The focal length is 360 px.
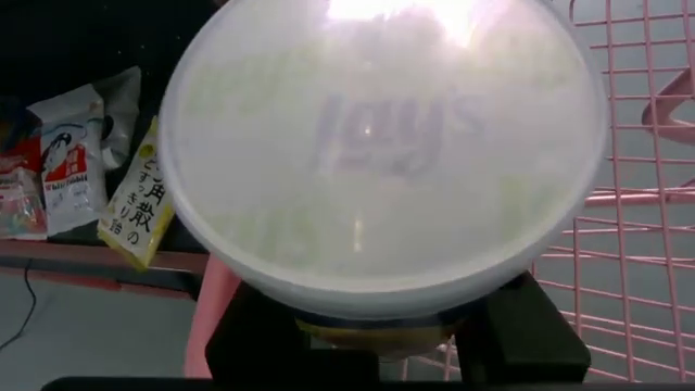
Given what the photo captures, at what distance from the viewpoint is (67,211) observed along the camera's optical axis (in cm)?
53.2

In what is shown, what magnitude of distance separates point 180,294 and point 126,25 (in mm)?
716

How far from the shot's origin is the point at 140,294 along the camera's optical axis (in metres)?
1.050

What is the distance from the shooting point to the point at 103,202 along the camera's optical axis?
0.521 m

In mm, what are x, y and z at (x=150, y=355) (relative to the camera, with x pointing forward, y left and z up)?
(985, 545, -441)

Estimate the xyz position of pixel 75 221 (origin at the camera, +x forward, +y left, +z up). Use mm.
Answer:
(529, 405, -36)

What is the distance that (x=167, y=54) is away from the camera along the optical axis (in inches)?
21.35

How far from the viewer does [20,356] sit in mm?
1164

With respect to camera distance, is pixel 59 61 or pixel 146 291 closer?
pixel 59 61

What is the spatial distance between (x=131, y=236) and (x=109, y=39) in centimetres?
30.3

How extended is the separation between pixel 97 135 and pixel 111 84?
10.9cm

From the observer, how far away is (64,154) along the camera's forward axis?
1.768 ft

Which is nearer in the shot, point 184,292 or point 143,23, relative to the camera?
point 143,23

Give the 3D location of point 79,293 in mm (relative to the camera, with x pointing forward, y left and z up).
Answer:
(1151, 867, -315)

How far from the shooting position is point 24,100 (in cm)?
68.6

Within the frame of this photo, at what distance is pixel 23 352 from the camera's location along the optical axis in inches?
45.93

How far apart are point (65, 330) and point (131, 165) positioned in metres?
0.983

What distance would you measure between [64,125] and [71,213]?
14.2 centimetres

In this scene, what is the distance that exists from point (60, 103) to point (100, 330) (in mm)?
816

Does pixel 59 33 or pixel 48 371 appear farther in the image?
pixel 48 371

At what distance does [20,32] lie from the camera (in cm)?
53.7
